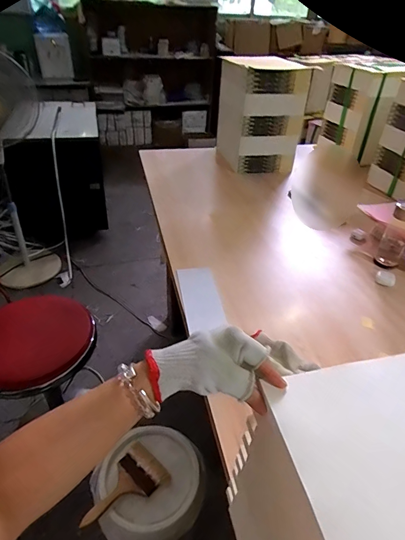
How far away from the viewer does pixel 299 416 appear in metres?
0.353

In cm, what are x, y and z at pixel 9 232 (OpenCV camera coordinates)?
(-126.3, -24.4, 232.7)

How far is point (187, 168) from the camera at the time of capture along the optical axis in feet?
5.870

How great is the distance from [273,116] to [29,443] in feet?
4.907

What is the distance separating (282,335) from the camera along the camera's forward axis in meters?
0.820

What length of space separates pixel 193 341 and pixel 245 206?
1.332m

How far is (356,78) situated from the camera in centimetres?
160.1

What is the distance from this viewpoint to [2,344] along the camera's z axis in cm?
116.8

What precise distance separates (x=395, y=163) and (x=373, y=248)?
0.520 m

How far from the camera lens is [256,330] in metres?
0.794

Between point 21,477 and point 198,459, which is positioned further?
point 198,459

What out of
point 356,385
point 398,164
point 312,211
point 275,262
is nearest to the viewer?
point 356,385

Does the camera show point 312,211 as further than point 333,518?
Yes

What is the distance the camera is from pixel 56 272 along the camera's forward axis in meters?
2.333

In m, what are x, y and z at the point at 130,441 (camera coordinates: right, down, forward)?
(-0.194, 0.463, 0.957)

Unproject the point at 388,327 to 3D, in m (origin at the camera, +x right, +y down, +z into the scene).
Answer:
(0.449, 0.140, 0.858)

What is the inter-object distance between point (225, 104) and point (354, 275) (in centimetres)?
103.3

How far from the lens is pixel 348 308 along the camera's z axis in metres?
0.924

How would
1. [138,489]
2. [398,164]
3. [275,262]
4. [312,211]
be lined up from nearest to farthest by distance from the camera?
[138,489]
[275,262]
[398,164]
[312,211]

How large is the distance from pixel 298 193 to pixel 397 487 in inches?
65.34

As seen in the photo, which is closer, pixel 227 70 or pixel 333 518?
pixel 333 518

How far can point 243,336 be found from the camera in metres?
0.371

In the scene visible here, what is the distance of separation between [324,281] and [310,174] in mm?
950
